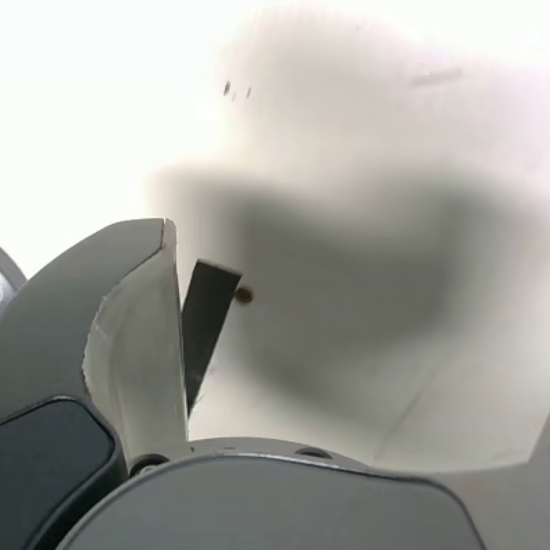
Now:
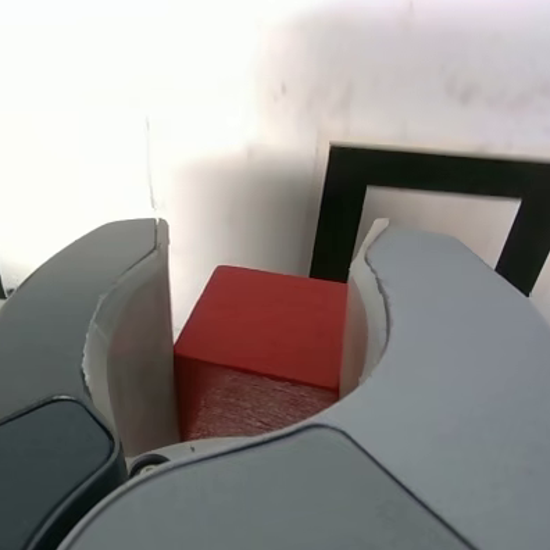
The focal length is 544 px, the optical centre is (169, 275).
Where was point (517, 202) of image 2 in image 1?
out of view
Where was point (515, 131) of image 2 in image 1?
out of view
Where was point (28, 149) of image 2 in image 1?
[270, 389]
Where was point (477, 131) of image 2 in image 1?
out of view
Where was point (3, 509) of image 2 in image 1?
on the gripper
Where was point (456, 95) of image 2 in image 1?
out of view
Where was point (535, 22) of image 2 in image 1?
out of view
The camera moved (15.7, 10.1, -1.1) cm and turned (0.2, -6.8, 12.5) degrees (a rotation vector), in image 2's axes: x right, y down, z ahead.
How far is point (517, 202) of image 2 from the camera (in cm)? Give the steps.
Match in image 1: out of view, so can't triangulate
Estimated depth: about 22.1 cm
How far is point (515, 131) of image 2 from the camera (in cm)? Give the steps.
Match in image 1: out of view, so can't triangulate
Estimated depth: about 20.7 cm
